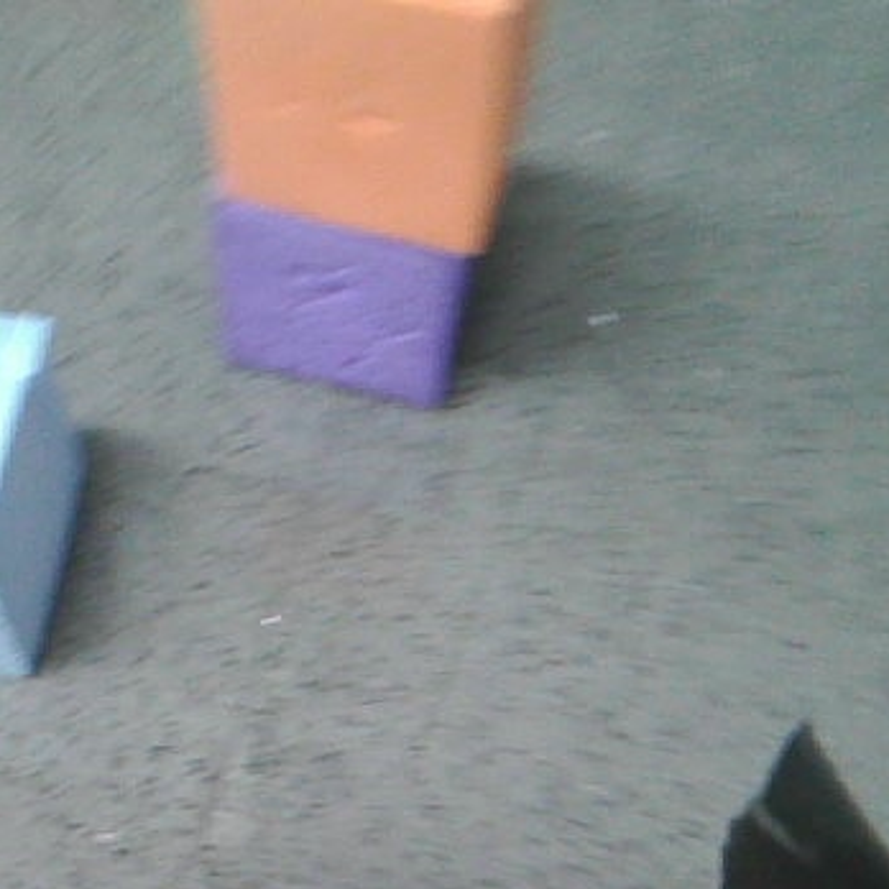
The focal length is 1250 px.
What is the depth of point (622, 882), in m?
0.27
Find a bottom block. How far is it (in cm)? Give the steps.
Pixel: (335, 305)
Endpoints: (217, 277), (457, 331)
Span in the image = sqrt((457 - 217)**2 + (331 - 277)**2) = 246 px
Physical span ~ 6.1 cm
Depth = focal length * physical span / span in the image = 1250 * 6.1 / 246 = 31.0 cm
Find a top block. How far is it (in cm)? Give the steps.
Pixel: (364, 113)
Endpoints: (213, 127), (514, 127)
Span in the image = 514 - 213 = 301 px
Physical span ~ 6.4 cm
Depth = focal length * physical span / span in the image = 1250 * 6.4 / 301 = 26.6 cm
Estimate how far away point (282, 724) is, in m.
0.29
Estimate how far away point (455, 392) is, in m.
0.34
